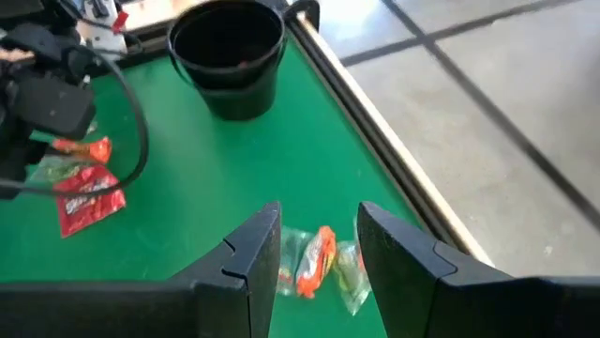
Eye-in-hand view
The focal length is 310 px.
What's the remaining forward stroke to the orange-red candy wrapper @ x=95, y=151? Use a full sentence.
The forward offset of the orange-red candy wrapper @ x=95, y=151 from the gripper's fingertips along the gripper's axis is 0.295 m.

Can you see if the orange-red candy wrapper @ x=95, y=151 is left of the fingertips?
Yes

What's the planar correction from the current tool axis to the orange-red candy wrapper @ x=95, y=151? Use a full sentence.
In the gripper frame, pointing the fingers straight at the orange-red candy wrapper @ x=95, y=151 calls for a shift of 0.287 m to the left and 0.068 m down.

